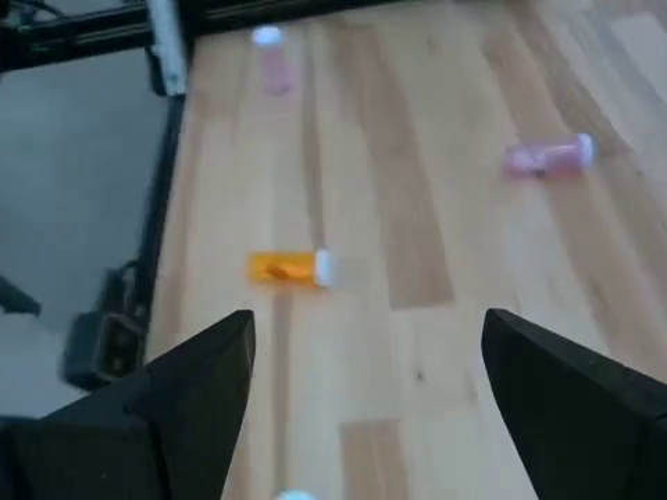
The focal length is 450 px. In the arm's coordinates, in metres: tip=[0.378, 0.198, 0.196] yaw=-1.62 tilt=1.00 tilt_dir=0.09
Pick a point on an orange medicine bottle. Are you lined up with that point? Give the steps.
Orange medicine bottle: at (286, 268)
Going straight down, the gripper lands at: (416, 475)
Gap right in the picture ≈ -0.083 m
Gap up in the picture ≈ 0.143 m
Picture right, in the arm's axes = (cos(yaw), sin(yaw)) = (cos(-1.62), sin(-1.62)) = (-0.049, -0.999)
Picture up, in the arm's axes = (-sin(yaw), cos(yaw)) = (0.999, -0.049)
Move = gap right × picture right + gap up × picture up = -0.083 × (-0.049, -0.999) + 0.143 × (0.999, -0.049) = (0.147, 0.076) m
New position = tip + move = (0.378, 0.198) + (0.147, 0.076) = (0.525, 0.274) m
Length of the move = √(0.147² + 0.076²) = 0.165 m
Lined up (within 0.02 m)? 0.165 ≥ 0.02, so no
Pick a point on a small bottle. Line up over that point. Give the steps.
Small bottle: at (567, 157)
Going straight down, the gripper lands at: (416, 475)
Gap right in the picture ≈ 0.147 m
Gap up in the picture ≈ 0.229 m
Picture right, in the arm's axes = (cos(yaw), sin(yaw)) = (cos(-1.62), sin(-1.62)) = (-0.049, -0.999)
Picture up, in the arm's axes = (-sin(yaw), cos(yaw)) = (0.999, -0.049)
Move = gap right × picture right + gap up × picture up = 0.147 × (-0.049, -0.999) + 0.229 × (0.999, -0.049) = (0.222, -0.158) m
New position = tip + move = (0.378, 0.198) + (0.222, -0.158) = (0.600, 0.040) m
Length of the move = √(0.222² + (-0.158)²) = 0.272 m
Lined up already (within 0.02 m)? 0.272 ≥ 0.02, so no
